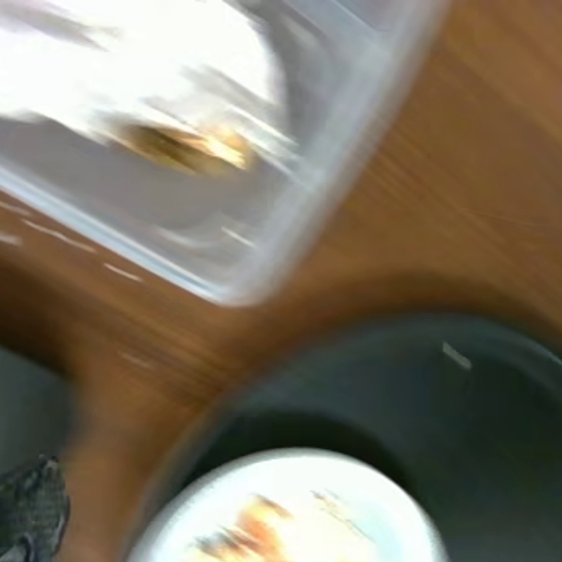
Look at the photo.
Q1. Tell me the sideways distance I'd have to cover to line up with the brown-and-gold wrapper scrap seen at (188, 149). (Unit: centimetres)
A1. Looks like 7.2 centimetres left.

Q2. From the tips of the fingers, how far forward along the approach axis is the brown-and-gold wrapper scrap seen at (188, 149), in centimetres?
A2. Approx. 20.7 centimetres.

